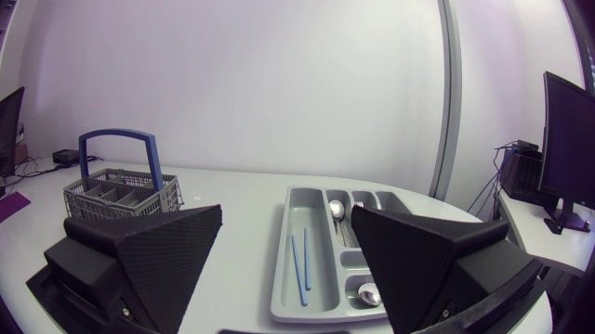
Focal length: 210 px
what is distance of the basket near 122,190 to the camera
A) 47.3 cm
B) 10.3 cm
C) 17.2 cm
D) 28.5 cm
D) 28.5 cm
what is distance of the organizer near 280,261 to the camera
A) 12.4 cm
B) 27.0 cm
B) 27.0 cm
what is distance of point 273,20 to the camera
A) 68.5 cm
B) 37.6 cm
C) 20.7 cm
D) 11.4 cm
A) 68.5 cm
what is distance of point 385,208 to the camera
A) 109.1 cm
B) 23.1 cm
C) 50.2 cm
C) 50.2 cm
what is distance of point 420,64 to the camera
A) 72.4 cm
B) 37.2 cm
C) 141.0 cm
A) 72.4 cm
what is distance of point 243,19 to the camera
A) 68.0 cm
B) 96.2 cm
A) 68.0 cm
